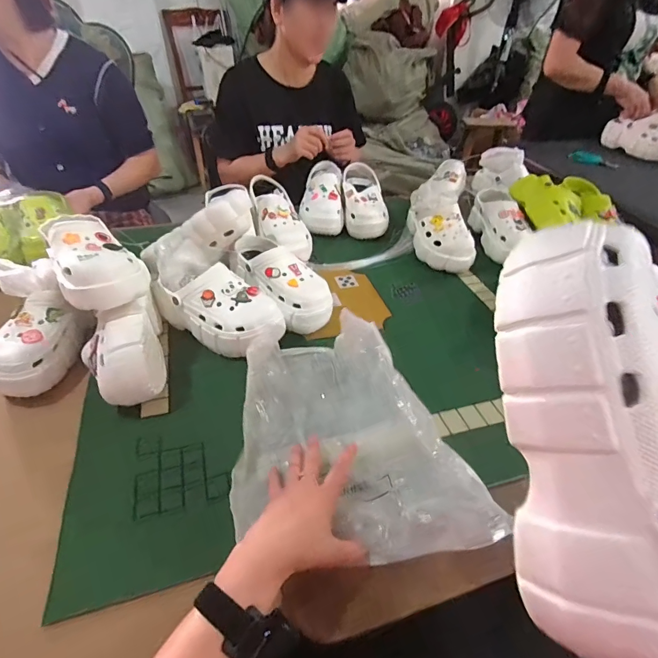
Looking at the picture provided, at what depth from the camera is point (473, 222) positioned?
3.668 feet

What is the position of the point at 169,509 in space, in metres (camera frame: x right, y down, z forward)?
(-0.193, 0.218, 0.481)

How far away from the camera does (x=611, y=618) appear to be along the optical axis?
0.197 meters

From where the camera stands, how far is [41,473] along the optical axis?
1.774 ft

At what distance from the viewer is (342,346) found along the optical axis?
0.635 m

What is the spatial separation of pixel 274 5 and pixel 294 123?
320 mm

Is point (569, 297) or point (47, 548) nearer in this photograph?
point (569, 297)

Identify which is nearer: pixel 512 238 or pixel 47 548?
pixel 47 548

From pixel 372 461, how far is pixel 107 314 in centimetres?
46.9

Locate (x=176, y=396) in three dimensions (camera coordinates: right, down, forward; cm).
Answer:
(-23.6, 10.5, 61.7)

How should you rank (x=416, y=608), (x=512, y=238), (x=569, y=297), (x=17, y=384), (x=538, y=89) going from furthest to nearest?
(x=538, y=89) > (x=512, y=238) > (x=17, y=384) > (x=416, y=608) > (x=569, y=297)

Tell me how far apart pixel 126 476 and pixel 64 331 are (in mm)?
278

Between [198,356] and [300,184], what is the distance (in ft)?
2.205

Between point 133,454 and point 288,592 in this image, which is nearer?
point 288,592

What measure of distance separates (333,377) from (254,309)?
168 mm

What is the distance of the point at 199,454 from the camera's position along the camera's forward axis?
1.784 feet

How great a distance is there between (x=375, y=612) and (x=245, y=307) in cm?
44.6

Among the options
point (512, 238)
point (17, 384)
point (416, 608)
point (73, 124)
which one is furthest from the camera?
point (73, 124)

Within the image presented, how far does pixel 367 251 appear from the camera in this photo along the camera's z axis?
103.8 centimetres

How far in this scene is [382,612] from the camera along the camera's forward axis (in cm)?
40.9

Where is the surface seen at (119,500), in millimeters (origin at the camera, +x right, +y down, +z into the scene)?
(-253, 208, 483)

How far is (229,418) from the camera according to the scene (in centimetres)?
58.5

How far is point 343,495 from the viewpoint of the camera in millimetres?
453
